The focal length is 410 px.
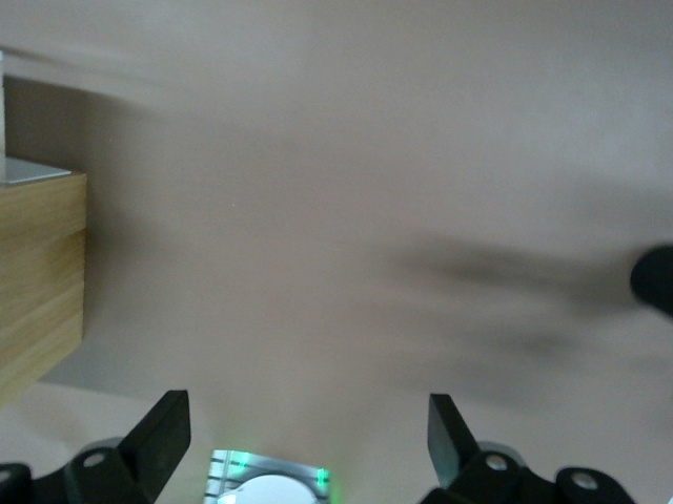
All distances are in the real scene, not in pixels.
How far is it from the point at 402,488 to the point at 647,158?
1.936ft

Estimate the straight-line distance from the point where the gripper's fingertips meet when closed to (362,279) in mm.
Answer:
387

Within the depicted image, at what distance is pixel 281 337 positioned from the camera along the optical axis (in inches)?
22.70

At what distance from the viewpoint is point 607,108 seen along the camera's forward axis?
18.64 inches

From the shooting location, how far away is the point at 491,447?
2.029 feet

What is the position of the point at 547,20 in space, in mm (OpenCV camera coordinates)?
(231, -259, 447)

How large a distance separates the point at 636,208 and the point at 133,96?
25.12 inches

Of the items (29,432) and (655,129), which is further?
(29,432)

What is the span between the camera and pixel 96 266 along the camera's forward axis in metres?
0.552

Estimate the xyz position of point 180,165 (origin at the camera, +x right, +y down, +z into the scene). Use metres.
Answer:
(-0.199, -0.111, 0.509)

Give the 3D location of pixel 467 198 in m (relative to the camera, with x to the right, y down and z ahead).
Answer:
(0.161, -0.069, 0.511)

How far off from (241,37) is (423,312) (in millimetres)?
411

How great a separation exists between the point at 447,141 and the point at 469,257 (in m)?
0.154

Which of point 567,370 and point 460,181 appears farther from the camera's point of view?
point 567,370

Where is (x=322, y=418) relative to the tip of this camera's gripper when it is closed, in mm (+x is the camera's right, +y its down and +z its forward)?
(-15, 190, 452)

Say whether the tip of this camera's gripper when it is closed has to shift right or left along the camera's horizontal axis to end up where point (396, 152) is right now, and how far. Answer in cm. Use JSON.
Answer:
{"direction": "right", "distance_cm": 8.1}

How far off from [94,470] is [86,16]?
0.536 meters

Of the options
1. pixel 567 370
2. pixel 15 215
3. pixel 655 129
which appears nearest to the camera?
pixel 15 215

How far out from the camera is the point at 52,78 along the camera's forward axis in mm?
481

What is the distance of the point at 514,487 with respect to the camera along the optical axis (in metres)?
0.097

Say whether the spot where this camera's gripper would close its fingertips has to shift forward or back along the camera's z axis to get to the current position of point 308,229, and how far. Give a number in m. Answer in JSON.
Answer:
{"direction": "forward", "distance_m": 0.365}

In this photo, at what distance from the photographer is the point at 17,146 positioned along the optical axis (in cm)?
50.8

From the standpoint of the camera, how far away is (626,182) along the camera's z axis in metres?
0.499

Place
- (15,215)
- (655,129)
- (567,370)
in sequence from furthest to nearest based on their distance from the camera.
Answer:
(567,370) > (655,129) > (15,215)

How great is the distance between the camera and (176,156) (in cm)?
50.6

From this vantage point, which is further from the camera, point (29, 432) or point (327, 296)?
point (29, 432)

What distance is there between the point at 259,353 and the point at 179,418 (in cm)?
45.4
